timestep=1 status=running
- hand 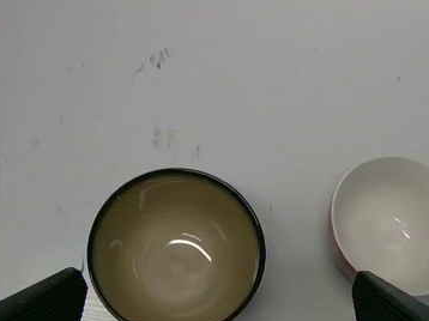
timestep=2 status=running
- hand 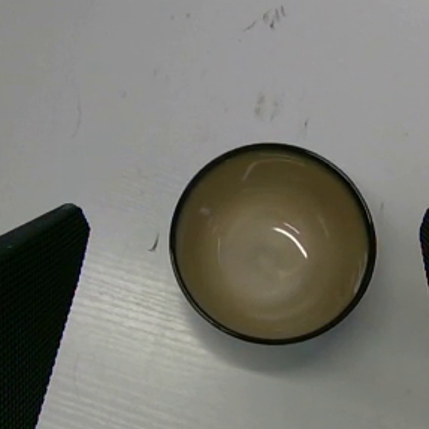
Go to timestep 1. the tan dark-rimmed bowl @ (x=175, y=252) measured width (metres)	0.123
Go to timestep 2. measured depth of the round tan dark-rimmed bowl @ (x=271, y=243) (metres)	0.398
